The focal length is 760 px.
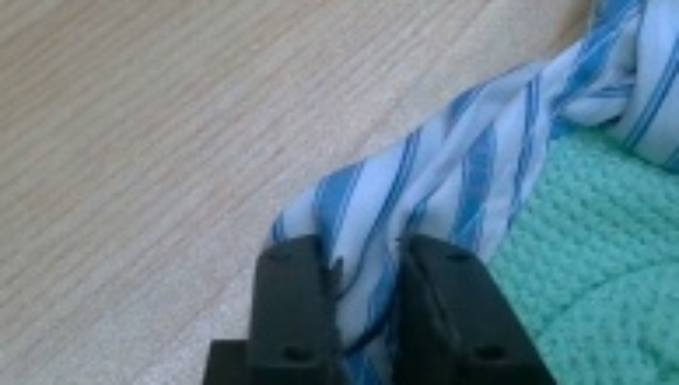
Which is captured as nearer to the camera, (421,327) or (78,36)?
(421,327)

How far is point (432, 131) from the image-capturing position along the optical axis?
0.329 feet

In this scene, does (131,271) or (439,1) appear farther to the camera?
(439,1)

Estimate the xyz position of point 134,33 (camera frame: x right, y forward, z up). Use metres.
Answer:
(-0.033, 0.122, 0.025)

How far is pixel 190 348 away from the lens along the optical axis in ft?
0.349

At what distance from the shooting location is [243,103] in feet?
0.394

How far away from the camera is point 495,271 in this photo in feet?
0.319

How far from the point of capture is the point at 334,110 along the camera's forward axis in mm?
122

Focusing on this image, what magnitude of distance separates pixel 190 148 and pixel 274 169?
13mm

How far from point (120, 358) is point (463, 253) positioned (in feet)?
0.167

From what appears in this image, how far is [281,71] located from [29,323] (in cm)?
5.5

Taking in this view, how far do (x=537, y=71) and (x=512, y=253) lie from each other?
0.081ft

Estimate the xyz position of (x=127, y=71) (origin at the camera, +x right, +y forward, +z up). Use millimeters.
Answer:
(-34, 120, 19)

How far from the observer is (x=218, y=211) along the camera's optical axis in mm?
114

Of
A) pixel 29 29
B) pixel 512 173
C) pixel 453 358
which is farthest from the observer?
pixel 29 29

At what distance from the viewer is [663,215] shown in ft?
0.331

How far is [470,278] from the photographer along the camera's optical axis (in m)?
0.083

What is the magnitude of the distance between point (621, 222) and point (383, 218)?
0.031m

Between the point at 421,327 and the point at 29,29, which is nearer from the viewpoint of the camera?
the point at 421,327

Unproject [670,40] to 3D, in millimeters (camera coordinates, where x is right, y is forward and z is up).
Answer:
(41, 101, 19)

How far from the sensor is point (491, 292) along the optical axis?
0.081 m

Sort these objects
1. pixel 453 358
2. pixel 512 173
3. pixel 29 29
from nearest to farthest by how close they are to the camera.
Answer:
pixel 453 358, pixel 512 173, pixel 29 29
